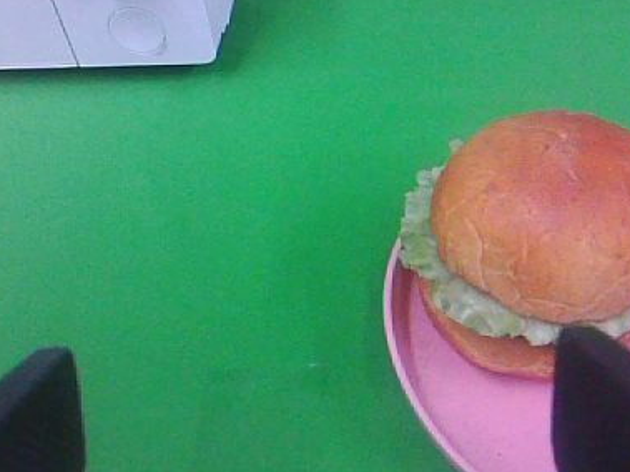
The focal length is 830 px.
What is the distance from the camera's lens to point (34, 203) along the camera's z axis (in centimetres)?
48.6

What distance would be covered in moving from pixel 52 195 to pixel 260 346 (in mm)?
166

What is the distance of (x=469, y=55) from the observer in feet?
1.74

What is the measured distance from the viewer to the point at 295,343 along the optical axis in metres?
0.41

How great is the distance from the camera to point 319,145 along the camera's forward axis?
19.41 inches

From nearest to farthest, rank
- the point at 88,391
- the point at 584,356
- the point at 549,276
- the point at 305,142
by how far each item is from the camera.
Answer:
the point at 584,356 → the point at 549,276 → the point at 88,391 → the point at 305,142

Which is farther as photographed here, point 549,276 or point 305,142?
point 305,142

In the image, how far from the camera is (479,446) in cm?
37.4

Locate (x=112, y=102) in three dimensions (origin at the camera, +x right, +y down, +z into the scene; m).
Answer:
(-0.131, -0.087, 0.532)

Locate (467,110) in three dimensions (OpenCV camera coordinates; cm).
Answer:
(9.2, -7.6, 50.0)

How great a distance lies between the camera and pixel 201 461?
1.258ft

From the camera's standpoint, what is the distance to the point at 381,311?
421mm

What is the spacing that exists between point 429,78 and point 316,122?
0.08 metres

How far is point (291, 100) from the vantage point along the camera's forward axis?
20.40 inches

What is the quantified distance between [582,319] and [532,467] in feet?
0.24

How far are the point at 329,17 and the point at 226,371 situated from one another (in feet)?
0.89

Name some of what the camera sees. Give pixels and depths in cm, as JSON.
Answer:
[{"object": "burger", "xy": [552, 225], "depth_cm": 32.5}]

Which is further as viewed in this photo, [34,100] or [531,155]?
[34,100]
